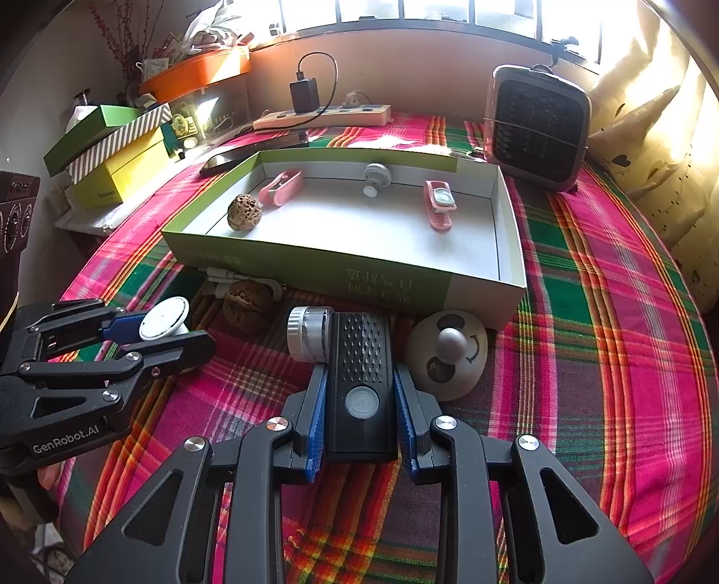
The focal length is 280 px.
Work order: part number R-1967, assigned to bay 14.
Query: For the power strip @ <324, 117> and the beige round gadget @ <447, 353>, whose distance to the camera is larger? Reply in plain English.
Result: The power strip is deeper.
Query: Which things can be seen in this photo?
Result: There are robot grippers, a black handheld object, an open box lid with two pink clips and a walnut-like ball in it, a power strip, a small heater-like device, some stacked boxes and a curtain.
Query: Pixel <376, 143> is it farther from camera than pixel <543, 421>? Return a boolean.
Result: true
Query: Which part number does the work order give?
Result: The work order gives part number R-1967.
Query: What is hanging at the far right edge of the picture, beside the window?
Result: A yellowish patterned curtain
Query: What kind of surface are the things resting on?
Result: They are on a table covered with a bright, multicoloured plaid cloth.
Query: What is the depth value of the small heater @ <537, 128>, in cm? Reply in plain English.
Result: 19.2 centimeters or so.
